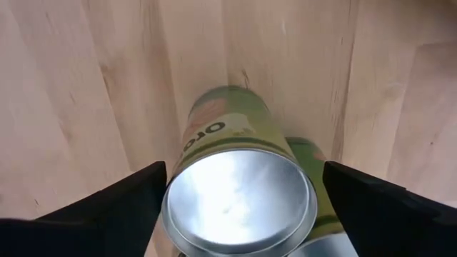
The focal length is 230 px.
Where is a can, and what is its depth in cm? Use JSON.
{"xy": [240, 203], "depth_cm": 10.3}
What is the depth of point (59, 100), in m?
0.173
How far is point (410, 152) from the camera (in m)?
0.202
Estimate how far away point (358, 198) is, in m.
0.083
